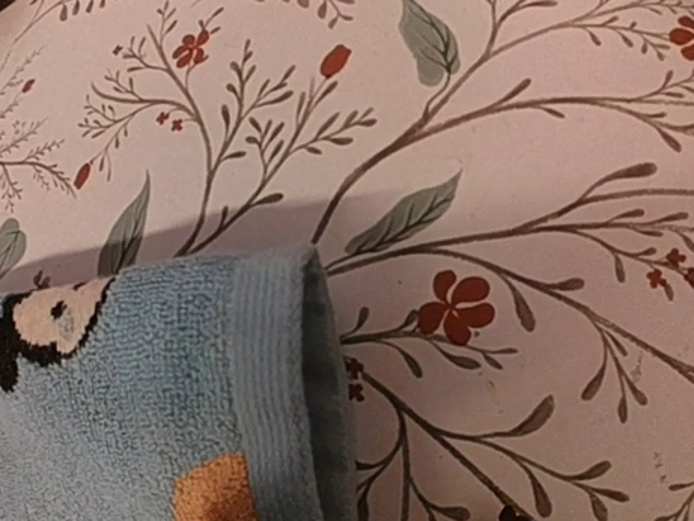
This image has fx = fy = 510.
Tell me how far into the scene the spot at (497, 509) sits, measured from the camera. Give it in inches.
3.7 in
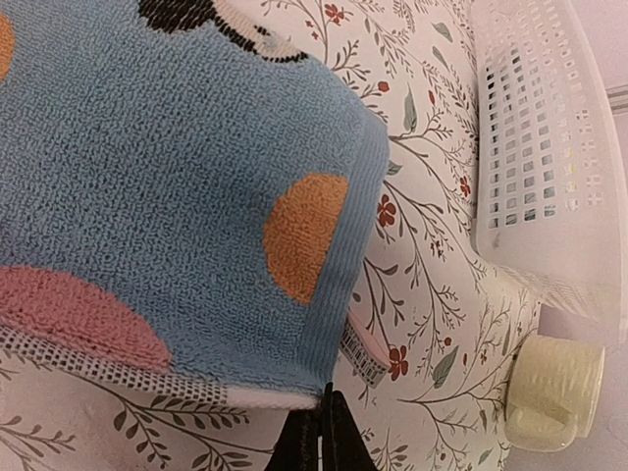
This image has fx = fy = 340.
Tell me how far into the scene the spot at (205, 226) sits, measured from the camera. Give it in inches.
3.4 in
